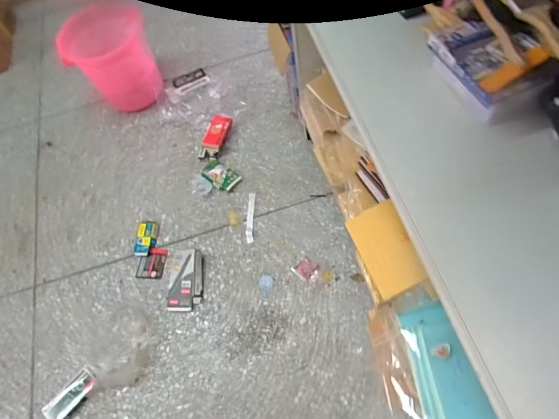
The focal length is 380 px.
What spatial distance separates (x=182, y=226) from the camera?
133.9cm

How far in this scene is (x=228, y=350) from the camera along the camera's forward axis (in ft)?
3.665

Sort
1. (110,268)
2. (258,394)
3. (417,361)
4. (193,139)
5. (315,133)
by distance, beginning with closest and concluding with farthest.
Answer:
(417,361), (258,394), (315,133), (110,268), (193,139)

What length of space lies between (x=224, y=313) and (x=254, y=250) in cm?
22.2

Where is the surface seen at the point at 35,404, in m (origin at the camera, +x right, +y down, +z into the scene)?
(-0.732, 0.586, 1.135)

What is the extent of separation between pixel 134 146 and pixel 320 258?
0.855 meters

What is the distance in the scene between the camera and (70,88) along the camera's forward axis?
1.628m

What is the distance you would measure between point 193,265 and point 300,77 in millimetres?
669

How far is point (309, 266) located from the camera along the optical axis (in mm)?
1200

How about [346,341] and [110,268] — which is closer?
[346,341]

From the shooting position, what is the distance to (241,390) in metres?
1.059

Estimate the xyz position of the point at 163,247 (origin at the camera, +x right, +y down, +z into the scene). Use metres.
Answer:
(-0.401, 0.133, 1.320)

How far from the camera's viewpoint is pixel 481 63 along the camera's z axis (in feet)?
2.005

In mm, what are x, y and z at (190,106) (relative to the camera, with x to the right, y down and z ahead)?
(-348, -401, 1521)

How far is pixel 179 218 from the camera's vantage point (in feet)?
4.401

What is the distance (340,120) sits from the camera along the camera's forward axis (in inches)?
41.38

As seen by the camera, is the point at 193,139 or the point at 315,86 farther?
the point at 193,139

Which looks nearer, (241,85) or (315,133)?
(315,133)

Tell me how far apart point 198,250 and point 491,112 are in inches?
36.76

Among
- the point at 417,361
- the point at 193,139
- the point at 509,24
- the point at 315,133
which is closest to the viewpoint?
the point at 509,24

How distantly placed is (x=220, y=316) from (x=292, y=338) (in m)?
0.232

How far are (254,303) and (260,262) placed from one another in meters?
0.132

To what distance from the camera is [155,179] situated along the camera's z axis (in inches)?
56.35
